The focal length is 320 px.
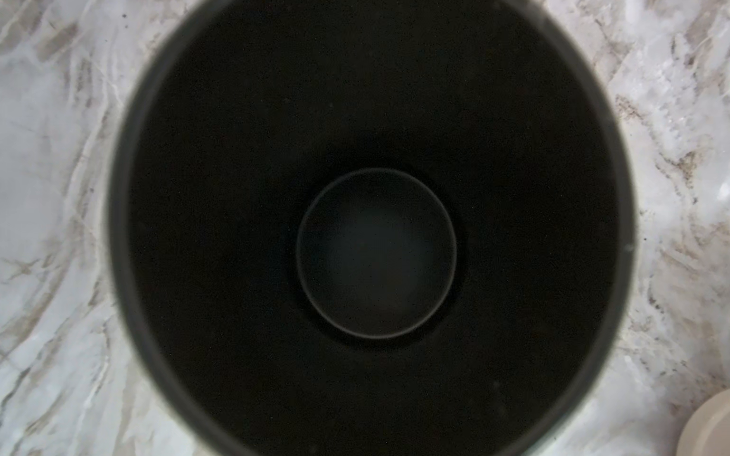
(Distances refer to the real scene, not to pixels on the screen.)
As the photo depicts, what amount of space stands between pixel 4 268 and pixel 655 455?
12.01 inches

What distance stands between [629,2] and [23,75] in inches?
11.36

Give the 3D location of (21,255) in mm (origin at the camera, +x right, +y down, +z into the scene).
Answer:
(-158, 12, 155)

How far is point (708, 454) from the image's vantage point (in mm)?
124

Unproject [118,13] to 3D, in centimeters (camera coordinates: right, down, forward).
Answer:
(-11.6, -9.5, 16.6)

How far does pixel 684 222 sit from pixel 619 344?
0.061 meters

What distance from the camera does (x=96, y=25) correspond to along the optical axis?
0.166 m

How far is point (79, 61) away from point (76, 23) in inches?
0.70

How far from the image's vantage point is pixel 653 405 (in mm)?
131

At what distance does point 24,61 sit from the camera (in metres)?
0.166

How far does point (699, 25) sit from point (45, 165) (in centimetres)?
31.2

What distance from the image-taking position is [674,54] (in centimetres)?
14.9

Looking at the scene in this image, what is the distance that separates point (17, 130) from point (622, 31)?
0.944 feet

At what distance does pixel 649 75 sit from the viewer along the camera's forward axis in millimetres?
148

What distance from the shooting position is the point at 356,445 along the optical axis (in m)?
0.059

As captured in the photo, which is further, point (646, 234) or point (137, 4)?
point (137, 4)

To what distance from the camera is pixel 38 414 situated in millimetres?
147

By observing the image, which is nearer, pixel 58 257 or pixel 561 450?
pixel 561 450

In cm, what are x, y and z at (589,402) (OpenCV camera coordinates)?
(10.0, 7.3, 13.3)

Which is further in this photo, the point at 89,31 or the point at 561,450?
the point at 89,31

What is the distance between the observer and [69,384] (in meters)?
0.148
